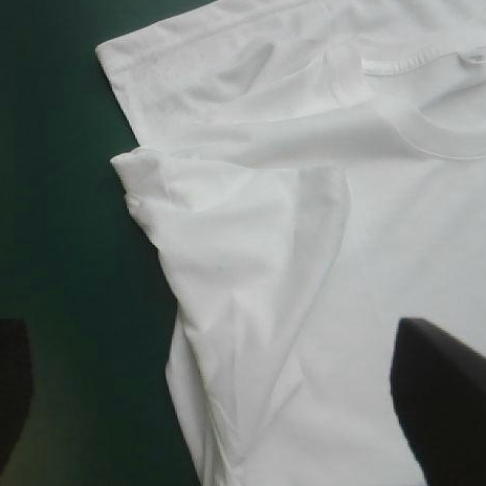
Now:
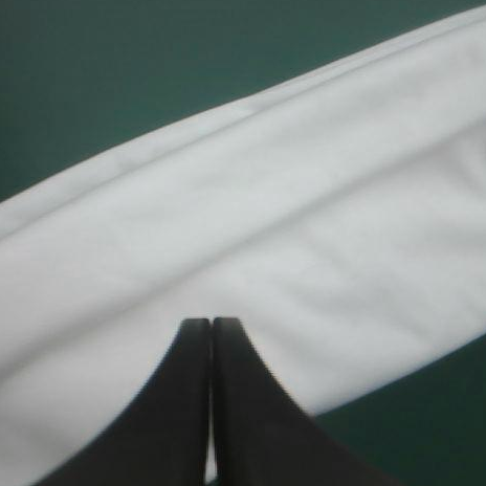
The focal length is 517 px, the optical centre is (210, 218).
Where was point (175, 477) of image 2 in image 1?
on the gripper
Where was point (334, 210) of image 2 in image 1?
[478, 33]
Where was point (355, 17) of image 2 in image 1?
out of view
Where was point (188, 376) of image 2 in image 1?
on the gripper
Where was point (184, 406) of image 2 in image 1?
on the gripper
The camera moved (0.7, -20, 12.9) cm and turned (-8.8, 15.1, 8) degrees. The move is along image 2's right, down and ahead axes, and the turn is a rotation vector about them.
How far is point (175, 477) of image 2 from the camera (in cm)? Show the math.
In image 1: it moves with the camera, so can't triangulate
Estimated depth ≈ 6.1 cm
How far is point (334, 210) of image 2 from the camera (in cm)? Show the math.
In image 1: (478, 33)
Lens distortion: small
Without the rotation = (478, 33) rotated by (8.8, -15.1, -8) degrees = (303, -67)
Disparity in y = -67 - 210 = -277 px
Pixels from centre = -67 - 218 = -285 px
Depth = (focal length × move down - pixels from centre × move ahead) / disparity = (517 × (-20) - (-285) × 12.9) / (-277) = (-10340 - (-3676.5)) / (-277) = -6663.5 / (-277) = 24.1 cm
